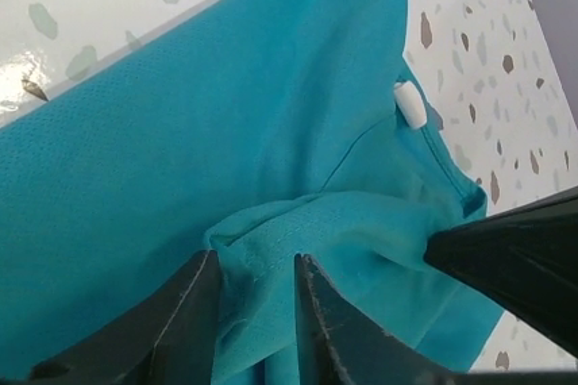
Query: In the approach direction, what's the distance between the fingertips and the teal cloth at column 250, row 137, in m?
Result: 0.071
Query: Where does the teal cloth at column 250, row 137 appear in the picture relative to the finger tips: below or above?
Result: above
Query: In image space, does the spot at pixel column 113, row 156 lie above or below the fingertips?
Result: above
